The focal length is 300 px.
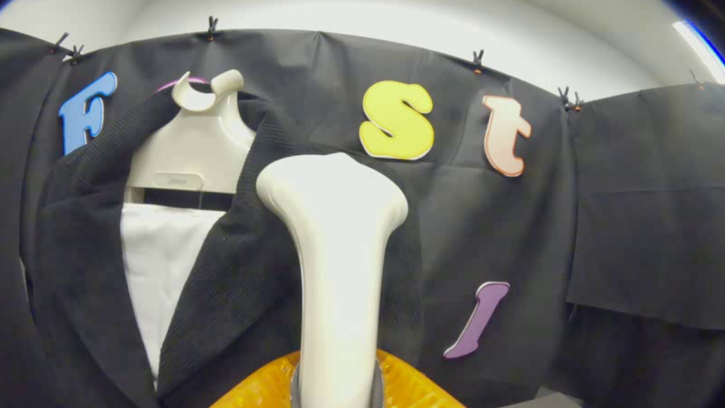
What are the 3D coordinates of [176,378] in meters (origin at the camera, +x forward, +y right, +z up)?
(0.148, -0.133, -0.139)

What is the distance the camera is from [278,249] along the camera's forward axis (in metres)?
0.19

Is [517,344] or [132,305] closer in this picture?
[132,305]

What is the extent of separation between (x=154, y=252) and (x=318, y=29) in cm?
84.4

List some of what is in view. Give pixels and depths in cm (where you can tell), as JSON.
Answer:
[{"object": "white shirt", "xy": [158, 266], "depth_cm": 18.5}, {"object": "garment steamer", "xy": [334, 283], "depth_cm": 11.3}, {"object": "cream hanger", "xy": [192, 141]}, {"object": "dark jacket", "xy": [91, 292], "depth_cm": 15.1}]

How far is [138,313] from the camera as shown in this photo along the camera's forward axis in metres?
0.17

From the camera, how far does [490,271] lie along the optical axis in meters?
0.76

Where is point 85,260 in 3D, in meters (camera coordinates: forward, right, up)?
(0.154, -0.216, -0.041)

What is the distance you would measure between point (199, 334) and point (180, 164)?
0.16m

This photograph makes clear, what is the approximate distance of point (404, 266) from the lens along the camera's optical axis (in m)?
0.23

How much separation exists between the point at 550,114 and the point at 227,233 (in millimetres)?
1067

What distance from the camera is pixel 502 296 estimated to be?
0.78 metres

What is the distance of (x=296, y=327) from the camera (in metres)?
0.19

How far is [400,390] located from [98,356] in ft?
0.77

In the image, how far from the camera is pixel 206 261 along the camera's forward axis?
0.18 metres

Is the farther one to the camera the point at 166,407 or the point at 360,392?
the point at 166,407

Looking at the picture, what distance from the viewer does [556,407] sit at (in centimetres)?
43.3

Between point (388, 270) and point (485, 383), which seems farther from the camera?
point (485, 383)
